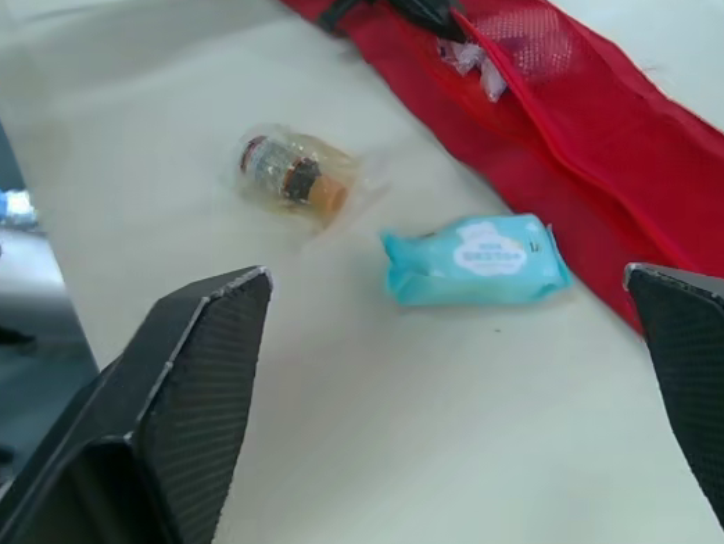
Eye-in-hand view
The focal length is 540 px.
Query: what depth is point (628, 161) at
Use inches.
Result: 13
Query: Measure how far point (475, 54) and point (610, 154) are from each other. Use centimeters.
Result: 12
